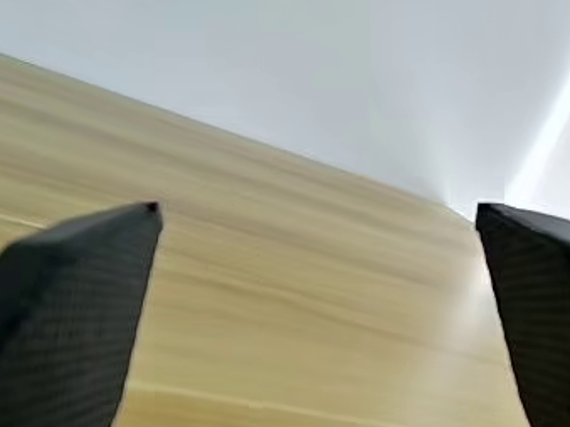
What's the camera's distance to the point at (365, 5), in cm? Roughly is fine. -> Close to 62 cm.
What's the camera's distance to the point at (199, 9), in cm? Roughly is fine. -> Close to 57 cm.
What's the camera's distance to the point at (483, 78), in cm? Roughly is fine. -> Close to 70 cm.
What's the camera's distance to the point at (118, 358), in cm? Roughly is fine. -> Close to 9 cm.
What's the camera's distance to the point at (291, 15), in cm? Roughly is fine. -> Close to 60 cm.
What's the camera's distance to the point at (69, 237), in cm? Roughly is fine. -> Close to 7 cm.
